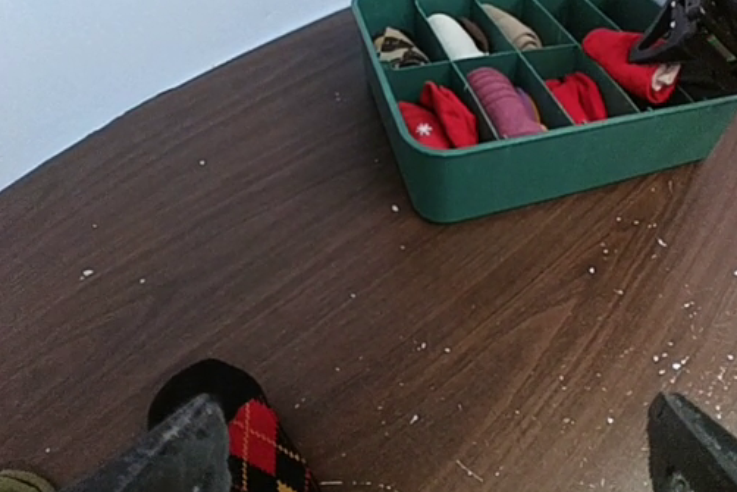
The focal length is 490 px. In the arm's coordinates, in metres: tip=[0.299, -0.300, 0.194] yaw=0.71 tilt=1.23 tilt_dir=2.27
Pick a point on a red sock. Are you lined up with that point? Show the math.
Red sock: pixel (652, 81)
Spot straight below the gripper: below the picture
Error right in the picture ≈ 0.162 m
Error up in the picture ≈ 0.265 m
Picture right, in the arm's axes = (cos(yaw), sin(yaw)) = (cos(0.71), sin(0.71)) = (0.758, 0.652)
Picture up, in the arm's axes = (-sin(yaw), cos(yaw)) = (-0.652, 0.758)
Move = error right × picture right + error up × picture up = 0.162 × (0.758, 0.652) + 0.265 × (-0.652, 0.758) = (-0.050, 0.306) m
Goal = tip + move = (0.299, -0.300) + (-0.050, 0.306) = (0.249, 0.006) m
Distance to move = √((-0.050)² + 0.306²) = 0.310 m
Lined up (within 0.02 m)? 0.310 ≥ 0.02, so no
